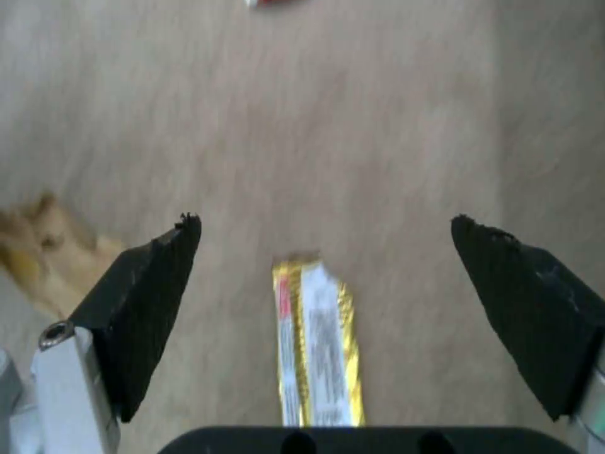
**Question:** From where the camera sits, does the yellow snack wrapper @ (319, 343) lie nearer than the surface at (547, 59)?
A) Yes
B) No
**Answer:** A)

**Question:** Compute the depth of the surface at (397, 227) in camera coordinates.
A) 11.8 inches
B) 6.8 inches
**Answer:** A)

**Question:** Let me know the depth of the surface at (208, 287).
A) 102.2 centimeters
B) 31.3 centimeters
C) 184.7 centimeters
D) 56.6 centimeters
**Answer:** B)

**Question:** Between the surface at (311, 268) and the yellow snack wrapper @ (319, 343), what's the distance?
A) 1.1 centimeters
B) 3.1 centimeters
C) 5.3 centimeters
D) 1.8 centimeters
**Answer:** C)

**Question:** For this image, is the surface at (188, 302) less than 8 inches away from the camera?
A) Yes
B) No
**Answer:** B)

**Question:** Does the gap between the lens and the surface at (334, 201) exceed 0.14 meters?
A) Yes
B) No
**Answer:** A)

